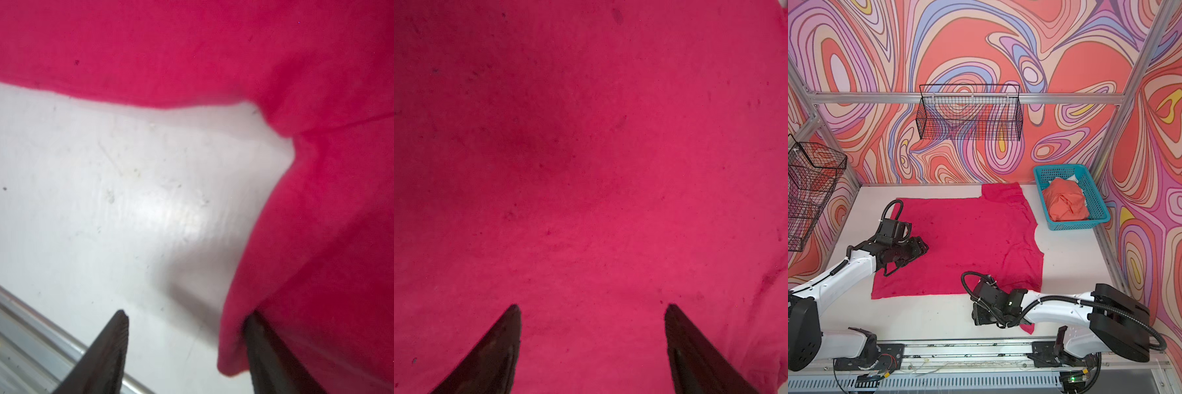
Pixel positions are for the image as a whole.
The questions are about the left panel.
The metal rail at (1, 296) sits 17.5 centimetres from the gripper's fingertips.
